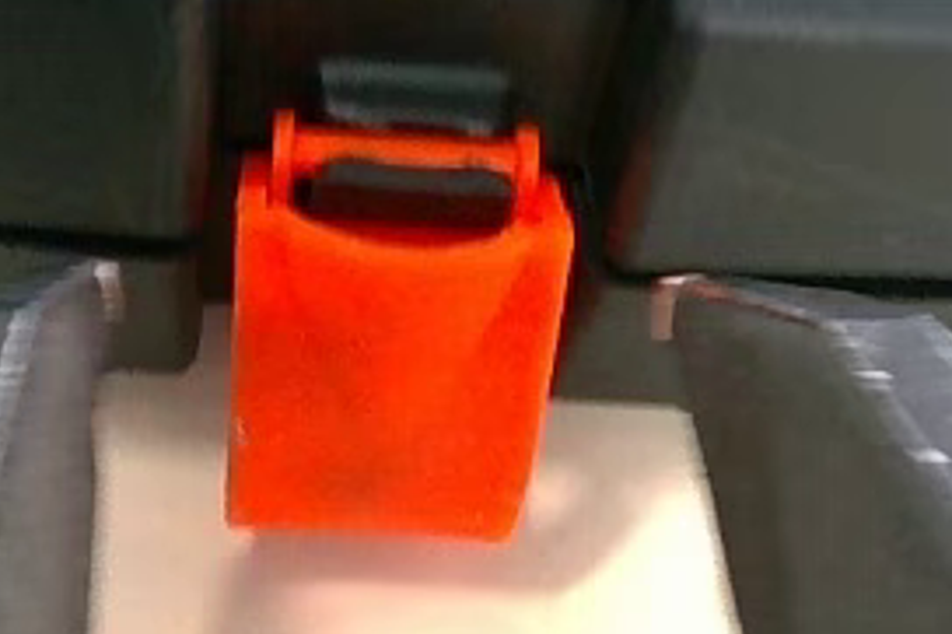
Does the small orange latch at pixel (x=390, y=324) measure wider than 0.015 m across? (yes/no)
Yes
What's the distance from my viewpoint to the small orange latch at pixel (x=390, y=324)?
~0.116 m
